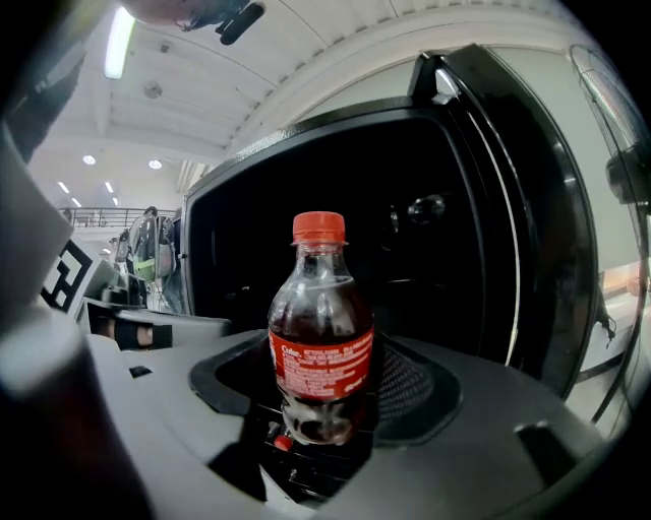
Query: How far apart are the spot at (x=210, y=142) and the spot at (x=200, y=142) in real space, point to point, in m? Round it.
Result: 0.15 m
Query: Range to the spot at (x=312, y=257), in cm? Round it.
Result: 8 cm
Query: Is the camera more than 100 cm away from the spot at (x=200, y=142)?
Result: yep
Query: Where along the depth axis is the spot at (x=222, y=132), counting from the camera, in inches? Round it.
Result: 65 in
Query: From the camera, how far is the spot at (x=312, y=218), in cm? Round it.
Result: 7 cm
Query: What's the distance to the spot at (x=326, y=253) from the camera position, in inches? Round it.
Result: 3 in
